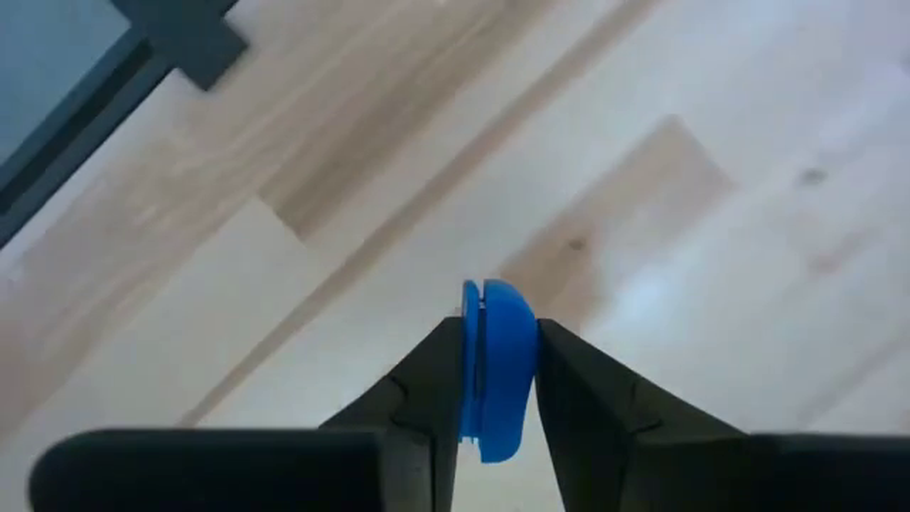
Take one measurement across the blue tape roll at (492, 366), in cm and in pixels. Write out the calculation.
Actual span ≈ 3.9 cm
Opposite edges: (496, 463), (501, 281)
Span in pixels = √((501 - 496)² + (463 - 281)²) = 182 px
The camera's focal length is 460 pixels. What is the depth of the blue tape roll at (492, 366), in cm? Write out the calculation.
Depth = focal length · actual span / span in pixels = 460 · 3.9 / 182 = 9.9 cm
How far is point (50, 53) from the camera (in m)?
0.169
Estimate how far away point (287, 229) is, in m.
0.177
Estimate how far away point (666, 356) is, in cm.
18.1
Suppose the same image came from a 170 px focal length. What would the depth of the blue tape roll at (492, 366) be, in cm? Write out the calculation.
Depth = focal length · actual span / span in pixels = 170 · 3.9 / 182 = 3.6 cm
